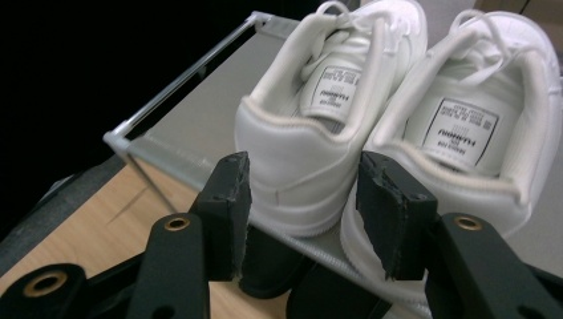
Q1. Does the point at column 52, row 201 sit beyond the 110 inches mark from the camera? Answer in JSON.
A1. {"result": false}

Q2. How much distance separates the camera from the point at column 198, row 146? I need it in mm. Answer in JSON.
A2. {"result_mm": 282}

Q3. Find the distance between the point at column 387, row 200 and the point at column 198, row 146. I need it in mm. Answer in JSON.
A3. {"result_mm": 230}

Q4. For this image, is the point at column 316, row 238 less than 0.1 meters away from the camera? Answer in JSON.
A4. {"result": false}

